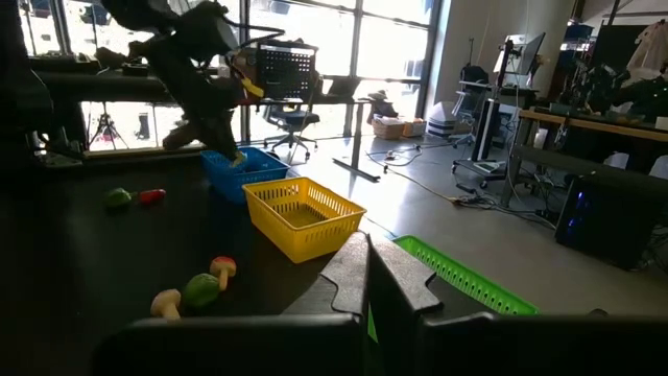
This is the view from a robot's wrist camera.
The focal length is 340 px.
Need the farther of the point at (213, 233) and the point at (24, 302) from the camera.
the point at (213, 233)
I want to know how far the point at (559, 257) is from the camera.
2.27 m
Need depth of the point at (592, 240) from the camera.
2.33 m
